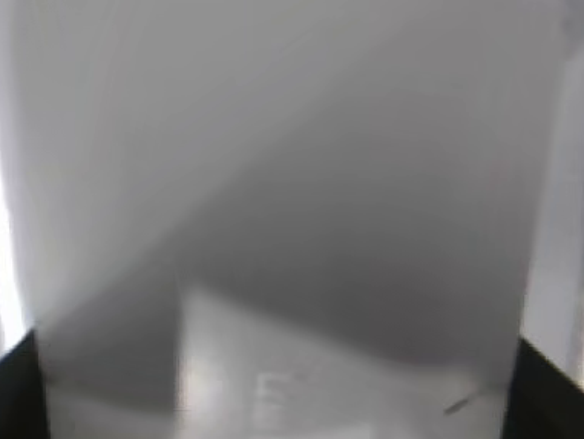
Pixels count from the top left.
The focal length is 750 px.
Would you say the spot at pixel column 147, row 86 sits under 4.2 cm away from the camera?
Nope
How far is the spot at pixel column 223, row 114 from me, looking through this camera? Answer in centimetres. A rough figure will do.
9 cm
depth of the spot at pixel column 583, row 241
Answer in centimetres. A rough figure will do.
18 cm
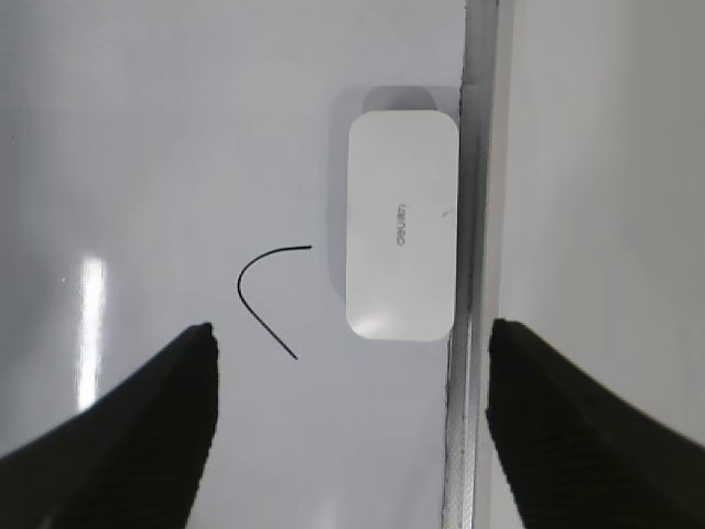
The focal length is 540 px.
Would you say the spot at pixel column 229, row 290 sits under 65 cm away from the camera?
Yep
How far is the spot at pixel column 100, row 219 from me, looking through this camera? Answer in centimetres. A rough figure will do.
35 cm
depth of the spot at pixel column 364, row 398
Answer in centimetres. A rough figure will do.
34 cm
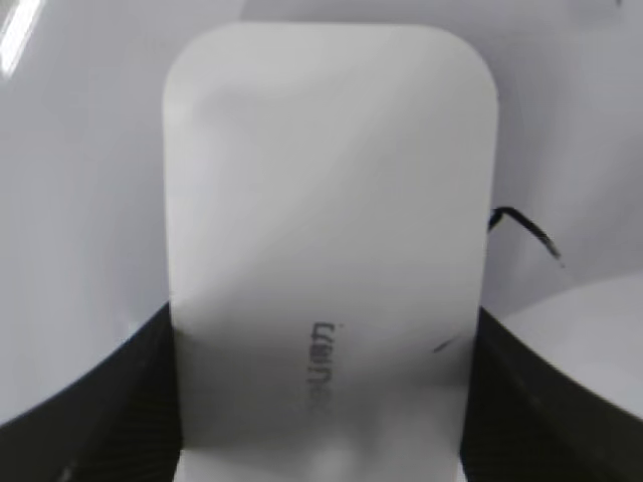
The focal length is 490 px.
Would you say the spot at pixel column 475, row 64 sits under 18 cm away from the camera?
Yep
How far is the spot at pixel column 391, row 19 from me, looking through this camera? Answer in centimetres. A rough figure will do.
11 cm
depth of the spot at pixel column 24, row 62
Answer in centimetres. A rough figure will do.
12 cm
